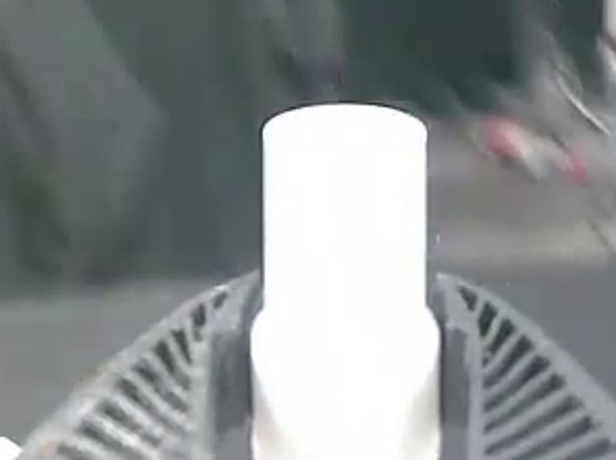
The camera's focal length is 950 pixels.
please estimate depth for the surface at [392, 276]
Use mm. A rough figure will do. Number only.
116
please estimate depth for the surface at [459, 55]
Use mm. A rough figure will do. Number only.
1756
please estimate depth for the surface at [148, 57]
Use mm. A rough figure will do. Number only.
807
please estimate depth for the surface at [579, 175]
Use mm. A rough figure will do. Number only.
1513
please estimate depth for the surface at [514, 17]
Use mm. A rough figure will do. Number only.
1687
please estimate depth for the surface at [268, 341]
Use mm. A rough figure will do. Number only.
121
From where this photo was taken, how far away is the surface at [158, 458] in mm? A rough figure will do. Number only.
97
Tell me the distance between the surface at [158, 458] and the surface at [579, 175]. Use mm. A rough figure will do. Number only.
1491
